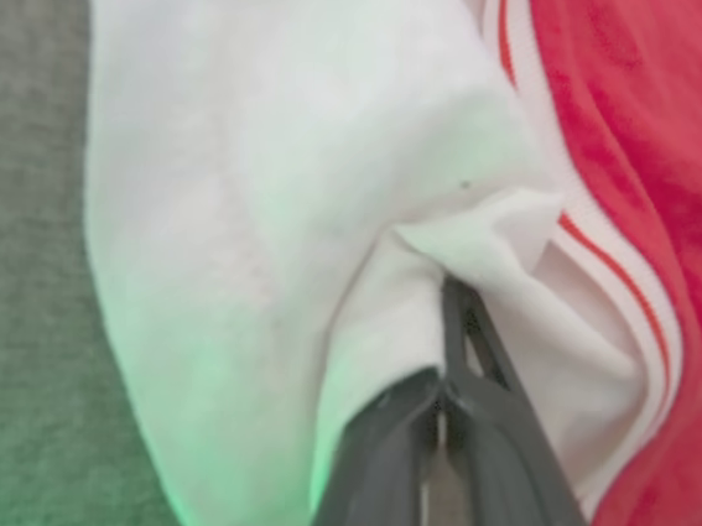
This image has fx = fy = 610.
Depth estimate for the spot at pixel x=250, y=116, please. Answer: The spot at pixel x=250, y=116 sits 8.5 cm from the camera.
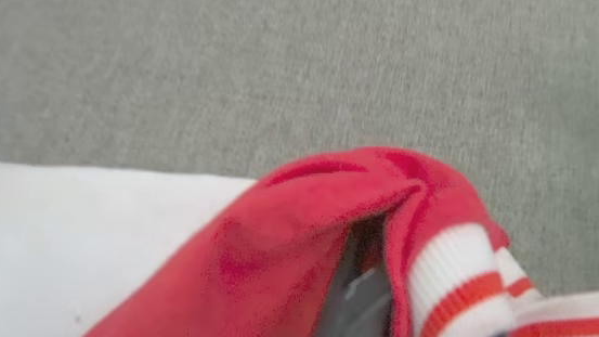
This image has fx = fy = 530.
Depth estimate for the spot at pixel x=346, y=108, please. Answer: The spot at pixel x=346, y=108 sits 20.4 cm from the camera.
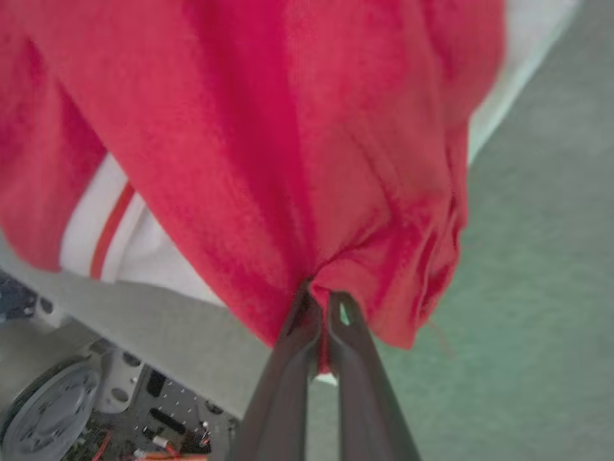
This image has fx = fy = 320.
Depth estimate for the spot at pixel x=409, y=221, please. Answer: The spot at pixel x=409, y=221 sits 10.6 cm from the camera.
